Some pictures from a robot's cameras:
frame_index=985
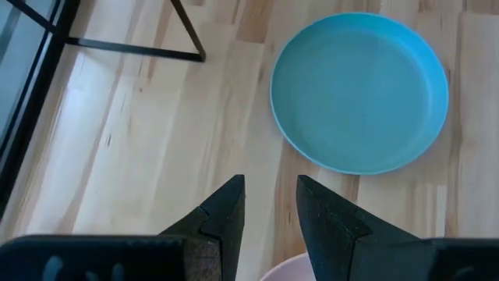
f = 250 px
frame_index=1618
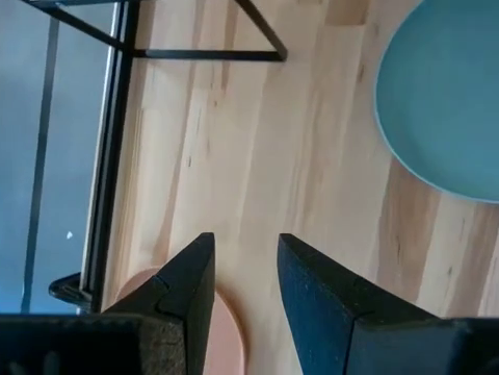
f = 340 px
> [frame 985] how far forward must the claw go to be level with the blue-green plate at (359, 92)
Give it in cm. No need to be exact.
20 centimetres.
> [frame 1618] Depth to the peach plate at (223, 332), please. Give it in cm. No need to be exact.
39 centimetres.
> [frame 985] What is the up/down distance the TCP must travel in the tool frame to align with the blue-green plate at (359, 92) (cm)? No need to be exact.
Up 1 centimetre.
